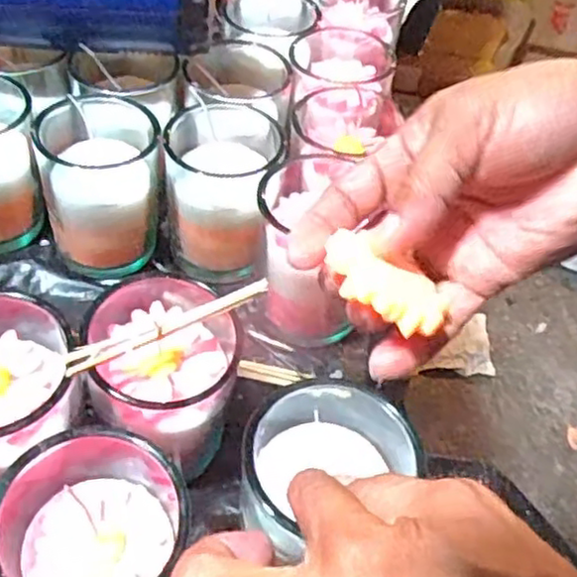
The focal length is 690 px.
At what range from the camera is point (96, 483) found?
29.3 centimetres

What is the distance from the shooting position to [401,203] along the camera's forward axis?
0.28 meters

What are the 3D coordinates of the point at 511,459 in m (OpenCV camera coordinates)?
(0.382, 0.295, 1.224)

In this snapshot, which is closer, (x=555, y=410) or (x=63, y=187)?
(x=63, y=187)

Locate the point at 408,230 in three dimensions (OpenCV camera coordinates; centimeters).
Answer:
(4.7, -2.3, 27.6)

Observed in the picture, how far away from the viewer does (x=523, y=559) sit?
0.662 feet

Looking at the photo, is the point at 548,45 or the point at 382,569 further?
the point at 548,45

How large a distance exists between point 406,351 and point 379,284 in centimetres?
3.3

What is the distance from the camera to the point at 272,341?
420 millimetres

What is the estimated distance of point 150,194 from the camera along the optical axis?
414mm

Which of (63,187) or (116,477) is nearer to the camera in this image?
(116,477)

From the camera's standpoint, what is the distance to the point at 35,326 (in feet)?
1.09

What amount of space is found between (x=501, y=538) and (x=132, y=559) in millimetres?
140

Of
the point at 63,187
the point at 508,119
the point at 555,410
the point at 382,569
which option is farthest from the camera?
the point at 555,410

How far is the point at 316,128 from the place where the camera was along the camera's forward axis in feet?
1.48

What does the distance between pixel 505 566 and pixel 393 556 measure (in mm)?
31

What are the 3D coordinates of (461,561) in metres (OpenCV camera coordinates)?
(0.048, 0.076, 0.197)

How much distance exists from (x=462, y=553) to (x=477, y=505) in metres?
0.03

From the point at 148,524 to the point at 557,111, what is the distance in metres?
0.23

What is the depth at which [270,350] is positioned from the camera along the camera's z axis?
417 mm

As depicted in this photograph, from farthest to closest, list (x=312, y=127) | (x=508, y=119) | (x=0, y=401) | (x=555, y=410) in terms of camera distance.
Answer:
1. (x=555, y=410)
2. (x=312, y=127)
3. (x=0, y=401)
4. (x=508, y=119)

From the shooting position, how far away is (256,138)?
457mm
